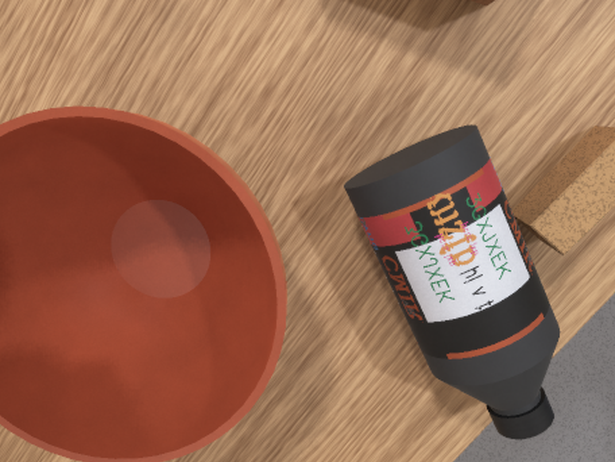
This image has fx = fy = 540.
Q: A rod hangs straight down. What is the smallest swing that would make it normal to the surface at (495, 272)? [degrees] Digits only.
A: 21
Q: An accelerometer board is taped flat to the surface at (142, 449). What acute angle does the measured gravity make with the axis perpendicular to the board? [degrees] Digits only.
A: 86
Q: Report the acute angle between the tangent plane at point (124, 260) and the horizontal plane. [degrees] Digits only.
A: 0
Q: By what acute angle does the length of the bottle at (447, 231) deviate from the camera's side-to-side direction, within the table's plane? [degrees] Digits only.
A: 64
